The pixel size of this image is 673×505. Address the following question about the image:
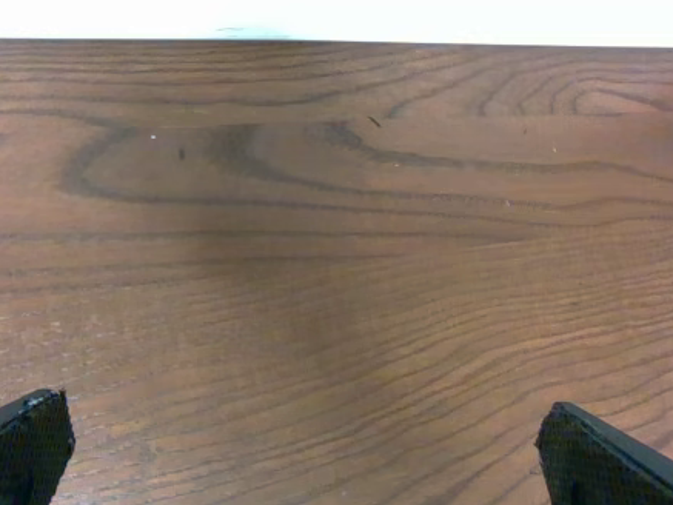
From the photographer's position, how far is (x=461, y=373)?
316 millimetres

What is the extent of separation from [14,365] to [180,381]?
8.3cm

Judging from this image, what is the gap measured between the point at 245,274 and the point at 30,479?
0.211m

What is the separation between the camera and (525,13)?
1.226ft

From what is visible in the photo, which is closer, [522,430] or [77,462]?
[77,462]

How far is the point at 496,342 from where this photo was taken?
1.081 ft

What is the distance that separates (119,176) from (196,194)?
45 mm

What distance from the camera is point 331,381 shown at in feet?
0.949

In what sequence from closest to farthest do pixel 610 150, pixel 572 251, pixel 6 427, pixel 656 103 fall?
pixel 6 427 → pixel 572 251 → pixel 610 150 → pixel 656 103

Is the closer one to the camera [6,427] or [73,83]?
[6,427]

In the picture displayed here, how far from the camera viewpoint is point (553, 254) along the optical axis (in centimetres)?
36.2

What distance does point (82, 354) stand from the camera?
0.252 metres

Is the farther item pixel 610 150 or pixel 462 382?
pixel 610 150

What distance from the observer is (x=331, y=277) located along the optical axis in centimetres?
30.6

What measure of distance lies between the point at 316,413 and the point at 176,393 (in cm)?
7.8

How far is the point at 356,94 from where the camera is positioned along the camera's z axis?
348 millimetres

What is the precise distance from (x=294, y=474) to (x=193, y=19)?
0.912 ft

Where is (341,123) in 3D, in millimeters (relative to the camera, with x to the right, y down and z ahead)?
(2, -86, 338)

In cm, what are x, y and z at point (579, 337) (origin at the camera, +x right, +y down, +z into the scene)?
(16.4, 5.8, 35.0)

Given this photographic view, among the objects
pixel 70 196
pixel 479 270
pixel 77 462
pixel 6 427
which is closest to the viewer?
pixel 6 427

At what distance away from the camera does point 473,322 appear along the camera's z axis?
0.328m

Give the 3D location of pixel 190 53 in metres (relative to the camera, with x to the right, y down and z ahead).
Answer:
(-0.095, -0.130, 0.318)

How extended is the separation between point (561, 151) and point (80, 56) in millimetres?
343
